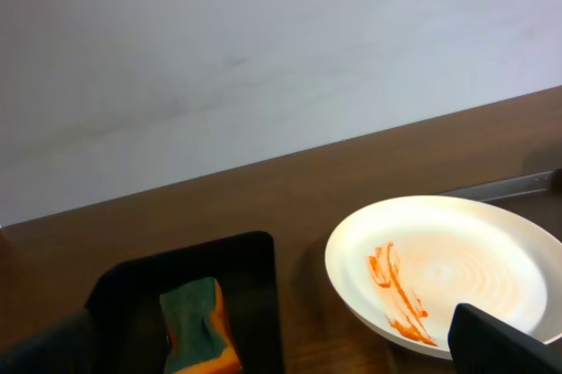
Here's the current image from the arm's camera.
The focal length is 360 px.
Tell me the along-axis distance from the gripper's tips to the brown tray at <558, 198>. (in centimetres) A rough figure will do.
Approx. 25cm.
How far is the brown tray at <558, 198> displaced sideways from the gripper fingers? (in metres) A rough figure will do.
0.28m right to line up with the brown tray at <558, 198>.
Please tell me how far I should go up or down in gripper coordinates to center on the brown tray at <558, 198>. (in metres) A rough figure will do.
In the tool frame, the vertical correction needed to align with the brown tray at <558, 198> is 0.08m down.
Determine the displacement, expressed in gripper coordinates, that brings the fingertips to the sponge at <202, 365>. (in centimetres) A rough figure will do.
In the end effector's frame, the offset from the fingertips to the sponge at <202, 365> is 5cm left, 16cm down and 11cm forward.
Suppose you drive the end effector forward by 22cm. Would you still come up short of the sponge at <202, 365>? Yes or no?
no
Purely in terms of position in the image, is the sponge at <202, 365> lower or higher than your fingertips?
In the image, the sponge at <202, 365> appears lower than the fingertips.
